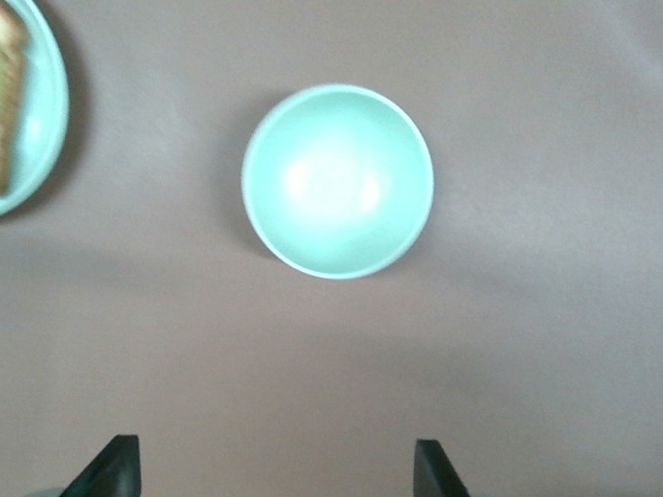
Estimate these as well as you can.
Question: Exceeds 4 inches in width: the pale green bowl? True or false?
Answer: True

